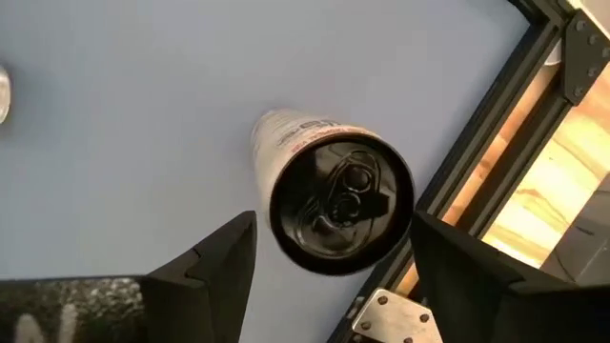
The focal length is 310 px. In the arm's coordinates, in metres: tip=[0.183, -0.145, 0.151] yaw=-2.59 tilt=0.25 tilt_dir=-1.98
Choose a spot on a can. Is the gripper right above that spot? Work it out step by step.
Can: pixel (335, 180)
Where the gripper would land: (288, 161)
Offset right in the image: about -0.002 m
Offset up in the image: about 0.016 m (measured parallel to the ground, though from here the point appears below the landing spot)
Image right, in the arm's axes = (cos(yaw), sin(yaw)) = (cos(-2.59), sin(-2.59)) = (-0.852, -0.524)
Image up, in the arm's axes = (-sin(yaw), cos(yaw)) = (0.524, -0.852)
Move = offset right * image right + offset up * image up = -0.002 * (-0.852, -0.524) + 0.016 * (0.524, -0.852) = (0.010, -0.013) m
Goal = tip + move = (0.183, -0.145) + (0.010, -0.013) = (0.193, -0.158) m
Distance to move = sqrt(0.010^2 + (-0.013)^2) = 0.016 m
Lined up (within 0.02 m)? 0.016 < 0.02, so yes
